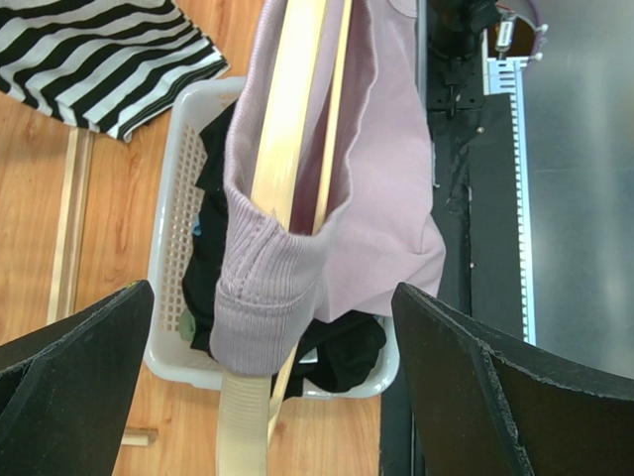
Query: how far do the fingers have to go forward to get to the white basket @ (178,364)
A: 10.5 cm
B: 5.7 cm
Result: A: 10.5 cm
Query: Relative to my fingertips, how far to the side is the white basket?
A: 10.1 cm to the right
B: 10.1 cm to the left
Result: B: 10.1 cm to the left
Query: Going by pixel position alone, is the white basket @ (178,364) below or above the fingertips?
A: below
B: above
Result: A: below
